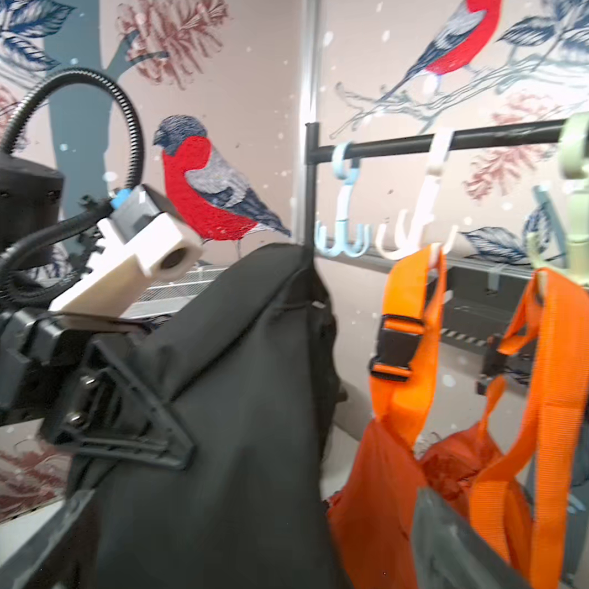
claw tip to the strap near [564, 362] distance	11.5in
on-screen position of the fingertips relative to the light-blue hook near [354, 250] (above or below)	Below
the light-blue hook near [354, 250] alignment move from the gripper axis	Right 4.8in / down 2.8in
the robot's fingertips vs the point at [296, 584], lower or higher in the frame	Higher
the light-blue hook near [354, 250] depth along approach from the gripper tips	14.8in
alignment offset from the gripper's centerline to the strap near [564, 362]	Right 9.0in / down 3.0in
